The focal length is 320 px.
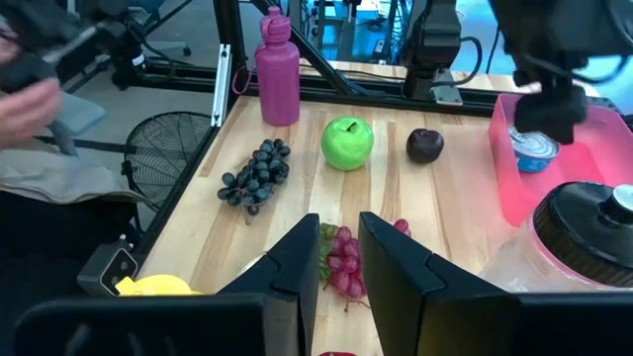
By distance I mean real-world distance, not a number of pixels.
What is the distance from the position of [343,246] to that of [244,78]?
0.414 m

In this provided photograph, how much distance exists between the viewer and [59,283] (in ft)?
1.610

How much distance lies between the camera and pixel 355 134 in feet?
1.552

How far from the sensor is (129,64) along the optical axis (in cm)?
65.3

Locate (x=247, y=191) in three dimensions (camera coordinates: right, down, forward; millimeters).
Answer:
(-89, 21, 430)

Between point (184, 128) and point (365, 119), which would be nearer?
point (365, 119)

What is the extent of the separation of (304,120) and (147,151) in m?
0.809

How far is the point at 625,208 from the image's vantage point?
17.5 centimetres

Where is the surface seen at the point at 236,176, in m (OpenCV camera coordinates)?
(-0.109, 0.001, 0.452)

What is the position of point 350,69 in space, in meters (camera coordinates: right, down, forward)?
(0.084, -0.247, 0.752)

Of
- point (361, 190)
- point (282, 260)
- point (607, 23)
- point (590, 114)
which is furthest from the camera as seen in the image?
point (590, 114)

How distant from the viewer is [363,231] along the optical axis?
9.9cm

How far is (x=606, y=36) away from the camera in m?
0.266

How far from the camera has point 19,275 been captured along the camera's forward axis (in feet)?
1.624

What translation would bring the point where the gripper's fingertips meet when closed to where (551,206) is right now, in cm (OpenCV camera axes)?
(13.9, 0.1, 9.3)

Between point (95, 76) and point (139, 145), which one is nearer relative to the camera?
point (139, 145)

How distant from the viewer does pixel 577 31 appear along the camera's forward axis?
0.885 ft

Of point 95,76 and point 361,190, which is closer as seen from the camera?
point 361,190

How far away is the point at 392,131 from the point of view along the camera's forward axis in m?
0.588

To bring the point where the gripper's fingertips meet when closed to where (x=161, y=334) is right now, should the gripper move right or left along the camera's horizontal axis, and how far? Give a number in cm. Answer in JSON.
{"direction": "left", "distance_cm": 2.7}

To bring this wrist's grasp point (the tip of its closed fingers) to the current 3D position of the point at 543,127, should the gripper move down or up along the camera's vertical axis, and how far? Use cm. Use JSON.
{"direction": "up", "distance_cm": 6.9}

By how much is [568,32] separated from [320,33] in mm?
2772

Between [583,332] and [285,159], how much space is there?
50.0 centimetres

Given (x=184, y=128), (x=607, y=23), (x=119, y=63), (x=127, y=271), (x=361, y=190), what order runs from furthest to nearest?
(x=184, y=128) > (x=119, y=63) > (x=361, y=190) > (x=127, y=271) > (x=607, y=23)

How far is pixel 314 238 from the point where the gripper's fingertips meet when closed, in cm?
2.7

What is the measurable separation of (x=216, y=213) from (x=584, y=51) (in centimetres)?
43.9

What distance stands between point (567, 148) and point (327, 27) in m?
2.669
